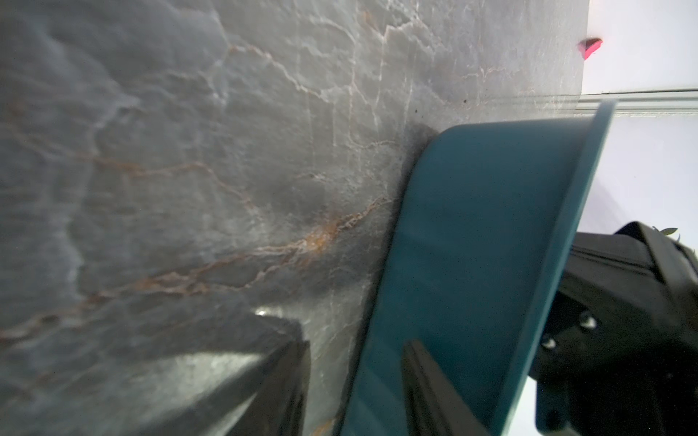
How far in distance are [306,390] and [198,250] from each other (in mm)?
75

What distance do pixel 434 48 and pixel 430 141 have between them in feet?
0.131

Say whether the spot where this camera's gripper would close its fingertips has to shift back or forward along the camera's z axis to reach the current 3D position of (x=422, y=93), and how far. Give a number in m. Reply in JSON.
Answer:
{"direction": "forward", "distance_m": 0.021}

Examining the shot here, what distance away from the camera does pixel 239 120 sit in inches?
2.48

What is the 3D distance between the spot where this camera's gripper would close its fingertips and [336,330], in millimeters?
19

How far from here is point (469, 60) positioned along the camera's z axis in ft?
0.466

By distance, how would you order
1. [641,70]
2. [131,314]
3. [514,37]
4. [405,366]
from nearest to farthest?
[131,314], [405,366], [514,37], [641,70]

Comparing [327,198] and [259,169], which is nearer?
[259,169]

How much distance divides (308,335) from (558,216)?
0.095 m

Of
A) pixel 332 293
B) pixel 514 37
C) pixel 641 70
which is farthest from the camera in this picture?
pixel 641 70

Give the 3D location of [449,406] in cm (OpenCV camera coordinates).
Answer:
(2.6, 4.7, 6.4)

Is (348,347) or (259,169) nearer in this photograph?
(259,169)

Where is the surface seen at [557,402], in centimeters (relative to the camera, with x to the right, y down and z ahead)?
(8.1, 6.9, 9.7)

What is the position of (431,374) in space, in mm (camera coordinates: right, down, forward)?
(24, 46, 75)

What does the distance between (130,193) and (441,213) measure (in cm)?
9.7

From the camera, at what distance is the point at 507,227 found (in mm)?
81

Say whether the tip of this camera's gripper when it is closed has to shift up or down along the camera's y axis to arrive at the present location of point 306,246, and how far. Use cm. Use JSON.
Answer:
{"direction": "up", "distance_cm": 4.0}

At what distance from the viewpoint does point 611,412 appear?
88mm

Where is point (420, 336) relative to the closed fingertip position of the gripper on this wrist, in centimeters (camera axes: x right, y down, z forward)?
(2.7, -0.5, 0.2)

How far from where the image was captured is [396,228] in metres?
0.123

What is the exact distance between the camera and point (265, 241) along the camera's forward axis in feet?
0.251

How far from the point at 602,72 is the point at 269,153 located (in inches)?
30.37

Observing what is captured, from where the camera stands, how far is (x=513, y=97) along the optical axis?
0.217m

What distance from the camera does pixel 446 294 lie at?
0.091 metres

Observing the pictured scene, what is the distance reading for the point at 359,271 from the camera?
0.378 feet

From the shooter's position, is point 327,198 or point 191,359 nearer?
point 191,359
